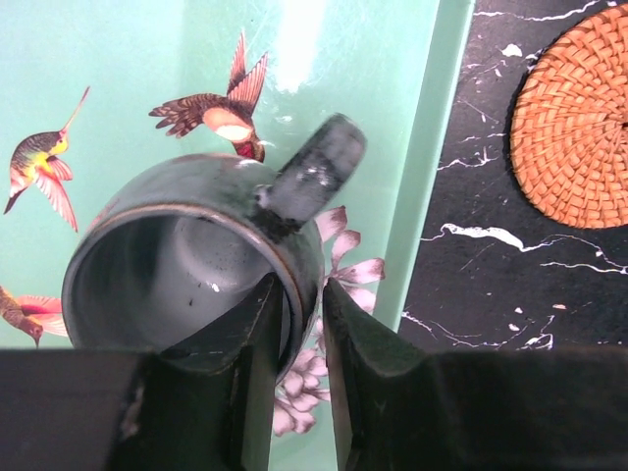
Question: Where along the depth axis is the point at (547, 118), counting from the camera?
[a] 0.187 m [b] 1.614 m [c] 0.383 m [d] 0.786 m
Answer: a

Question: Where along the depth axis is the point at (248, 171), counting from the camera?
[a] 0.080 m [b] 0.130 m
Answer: b

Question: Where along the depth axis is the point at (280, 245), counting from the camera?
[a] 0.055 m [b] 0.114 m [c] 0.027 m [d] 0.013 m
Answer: b

